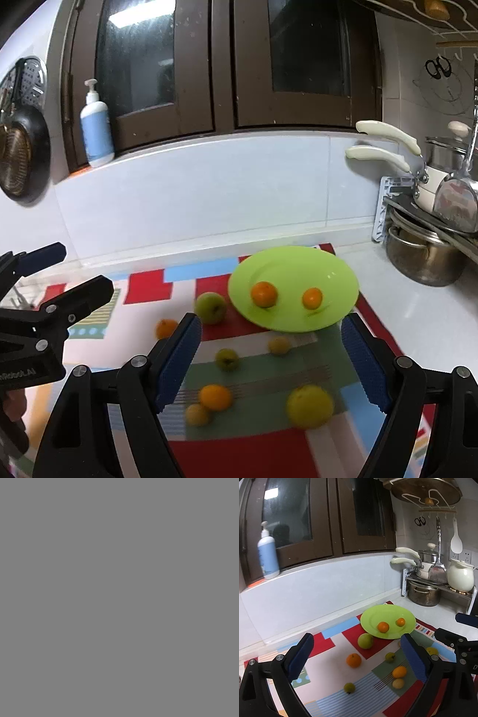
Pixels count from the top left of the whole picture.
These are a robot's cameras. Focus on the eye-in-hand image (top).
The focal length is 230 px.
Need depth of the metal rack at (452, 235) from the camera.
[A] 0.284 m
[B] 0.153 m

[A] 0.284 m

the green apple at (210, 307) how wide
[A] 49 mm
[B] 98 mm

[A] 49 mm

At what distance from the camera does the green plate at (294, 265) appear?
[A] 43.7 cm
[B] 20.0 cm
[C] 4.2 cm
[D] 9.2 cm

[A] 43.7 cm

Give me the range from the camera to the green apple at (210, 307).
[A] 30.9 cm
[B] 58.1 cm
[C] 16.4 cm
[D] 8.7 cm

[A] 30.9 cm

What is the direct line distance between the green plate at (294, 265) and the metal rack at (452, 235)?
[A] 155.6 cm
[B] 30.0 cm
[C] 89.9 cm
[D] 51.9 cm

[B] 30.0 cm

